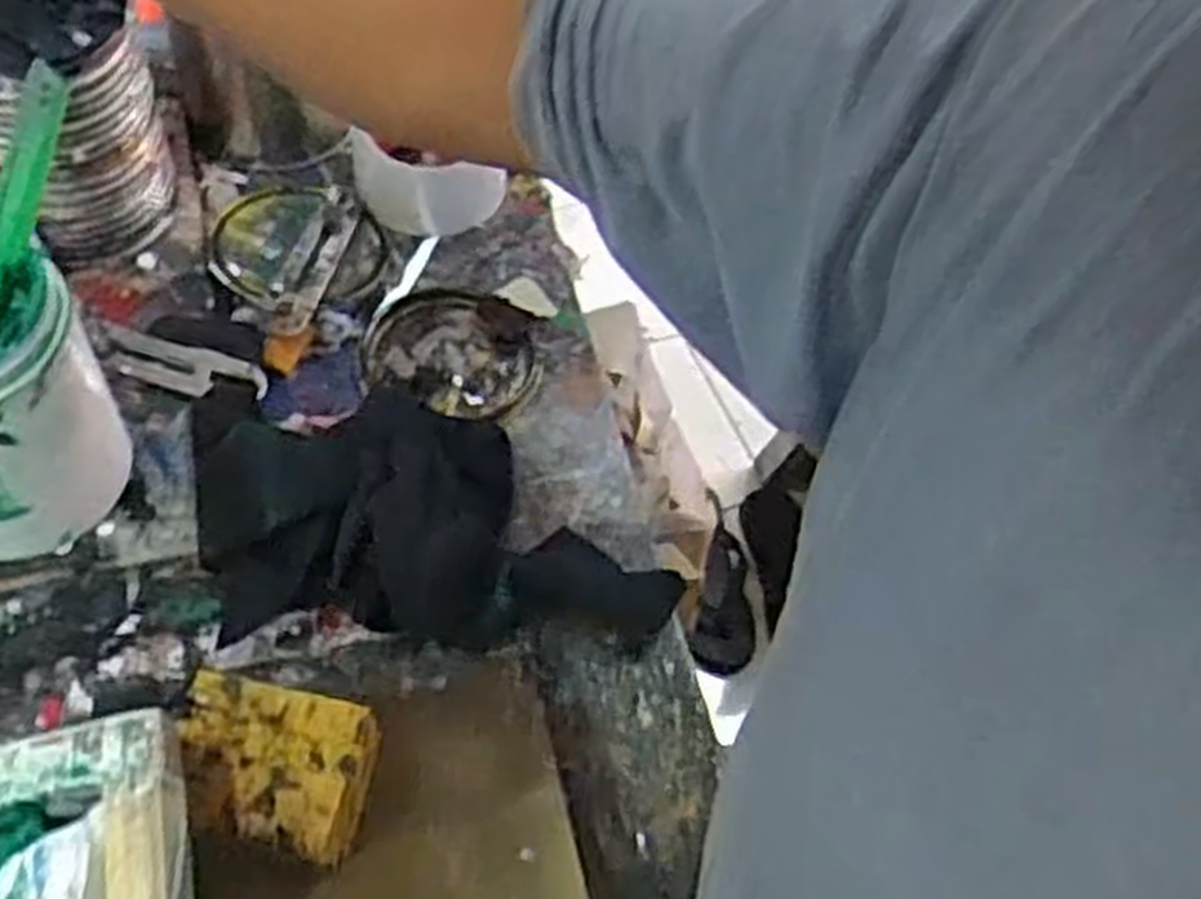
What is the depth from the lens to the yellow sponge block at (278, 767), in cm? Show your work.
Edge pixels: (177, 731), (371, 783)
Physical size across the view ≈ 8.9 cm
Apparent size = √((371 - 177)² + (783 - 731)²) = 201 px
Focal length ≈ 1150 px
Depth = focal length × physical size / apparent size = 1150 × 8.9 / 201 = 50.9 cm
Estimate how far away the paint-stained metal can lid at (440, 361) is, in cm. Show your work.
Edge pixels: (360, 353), (537, 353)
Physical size across the view ≈ 10.2 cm
Apparent size = 537 - 360 = 177 px
Depth = focal length × physical size / apparent size = 1150 × 10.2 / 177 = 66.3 cm
